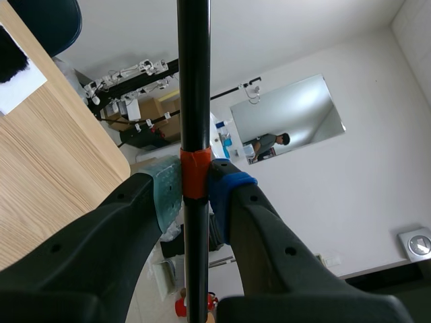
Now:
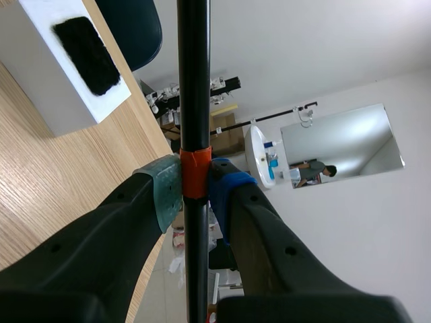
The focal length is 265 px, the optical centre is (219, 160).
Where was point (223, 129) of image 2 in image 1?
[171, 114]
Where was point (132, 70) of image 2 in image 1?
[51, 55]
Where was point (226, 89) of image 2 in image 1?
[170, 72]
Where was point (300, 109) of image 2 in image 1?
[245, 86]
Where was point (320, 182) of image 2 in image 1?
[274, 154]
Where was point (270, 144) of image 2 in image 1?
[221, 124]
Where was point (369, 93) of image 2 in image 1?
[309, 65]
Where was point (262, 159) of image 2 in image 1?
[215, 140]
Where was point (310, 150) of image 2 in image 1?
[261, 125]
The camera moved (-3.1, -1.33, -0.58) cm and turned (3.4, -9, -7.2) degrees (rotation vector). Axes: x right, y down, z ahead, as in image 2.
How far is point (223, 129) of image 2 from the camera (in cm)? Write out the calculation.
Match in image 1: (171, 114)
Lens distortion: small
With the camera's turn undone = (171, 114) rotated by (-3.4, 9, 7.2) degrees = (218, 128)
Disparity in x = 218 - 223 = -5 px, too small to triangulate
Depth by eye ~ 186.1 cm
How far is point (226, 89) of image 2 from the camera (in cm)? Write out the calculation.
Match in image 1: (170, 72)
Lens distortion: small
With the camera's turn undone = (170, 72) rotated by (-3.4, 9, 7.2) degrees = (223, 87)
Disparity in x = 223 - 226 = -3 px, too small to triangulate
Depth by eye ~ 186.2 cm
